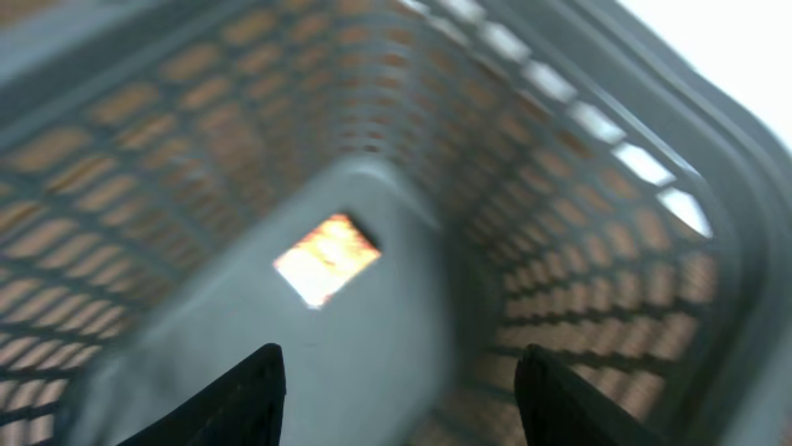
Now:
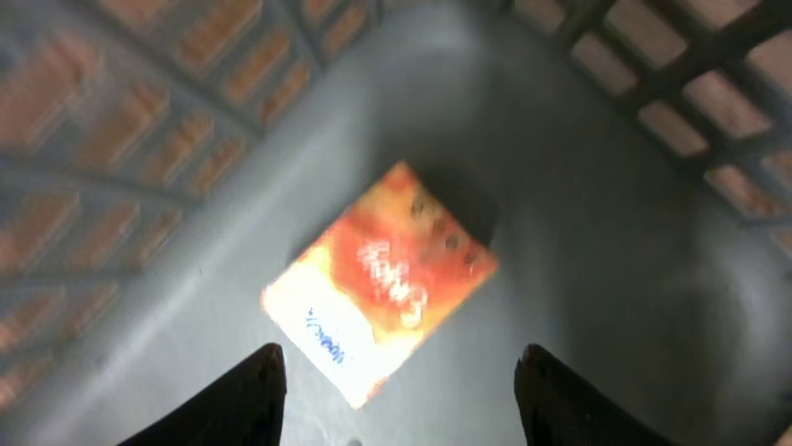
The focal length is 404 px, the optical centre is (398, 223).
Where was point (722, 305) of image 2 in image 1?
[475, 285]
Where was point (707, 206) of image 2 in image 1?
[465, 242]
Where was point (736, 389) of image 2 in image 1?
[482, 322]
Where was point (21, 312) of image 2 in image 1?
[190, 251]
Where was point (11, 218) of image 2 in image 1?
[217, 208]
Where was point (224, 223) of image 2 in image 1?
[258, 238]
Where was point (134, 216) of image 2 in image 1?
[235, 222]
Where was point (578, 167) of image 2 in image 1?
[414, 225]
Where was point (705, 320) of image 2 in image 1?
[469, 292]
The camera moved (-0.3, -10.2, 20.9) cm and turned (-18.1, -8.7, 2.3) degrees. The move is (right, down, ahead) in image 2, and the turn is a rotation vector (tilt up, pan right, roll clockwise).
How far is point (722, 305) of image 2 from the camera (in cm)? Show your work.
In image 1: (475, 285)
Lens distortion: small
Corrected for the turn = (475, 285) rotated by (18.1, 8.7, -2.3) degrees = (542, 151)
Parallax in x = 542 - 722 = -180 px
Pixels from centre = 542 - 398 = 144 px
Depth = (focal length × move right - pixels from centre × move ahead) / parallax = (404 × (-0.3) - 144 × 20.9) / (-180) = (-121.2 - 3009.6) / (-180) = -3130.8 / (-180) = 17.4 cm
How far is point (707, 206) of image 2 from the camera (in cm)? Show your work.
In image 1: (465, 242)
Lens distortion: small
Corrected for the turn = (465, 242) rotated by (18.1, 8.7, -2.3) degrees = (533, 105)
Parallax in x = 533 - 707 = -174 px
Pixels from centre = 533 - 398 = 135 px
Depth = (focal length × move right - pixels from centre × move ahead) / parallax = (404 × (-0.3) - 135 × 20.9) / (-174) = (-121.2 - 2821.5) / (-174) = -2942.7 / (-174) = 16.9 cm
